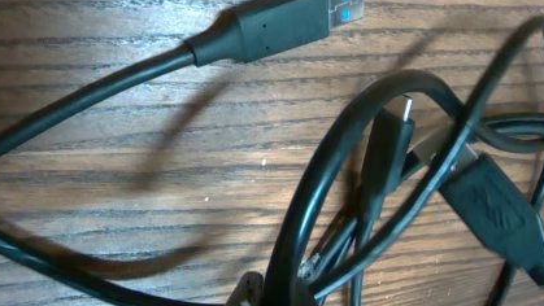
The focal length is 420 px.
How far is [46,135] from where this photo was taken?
0.316ft

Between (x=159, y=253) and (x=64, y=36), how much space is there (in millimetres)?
60

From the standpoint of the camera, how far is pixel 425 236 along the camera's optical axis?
16.6 centimetres

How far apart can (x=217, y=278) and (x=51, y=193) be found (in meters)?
0.053

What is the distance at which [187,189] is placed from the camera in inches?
4.55

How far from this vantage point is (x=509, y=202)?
11.3cm

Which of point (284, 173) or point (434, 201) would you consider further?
point (434, 201)

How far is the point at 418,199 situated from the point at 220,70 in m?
0.066

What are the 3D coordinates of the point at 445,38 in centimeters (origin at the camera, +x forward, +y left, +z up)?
(14.2, -5.9, 3.9)

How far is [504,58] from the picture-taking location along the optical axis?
0.152 metres

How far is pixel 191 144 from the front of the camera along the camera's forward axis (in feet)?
0.369

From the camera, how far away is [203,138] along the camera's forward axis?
0.113 meters

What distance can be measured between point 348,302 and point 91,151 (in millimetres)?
107

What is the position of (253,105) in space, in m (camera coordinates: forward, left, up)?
(0.118, 0.005, 0.013)

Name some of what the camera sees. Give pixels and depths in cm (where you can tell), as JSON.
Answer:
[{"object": "cables", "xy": [505, 217]}, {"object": "USB plug", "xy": [291, 21], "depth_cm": 10.5}]

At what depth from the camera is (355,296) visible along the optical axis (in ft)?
0.501

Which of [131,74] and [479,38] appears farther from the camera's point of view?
[479,38]
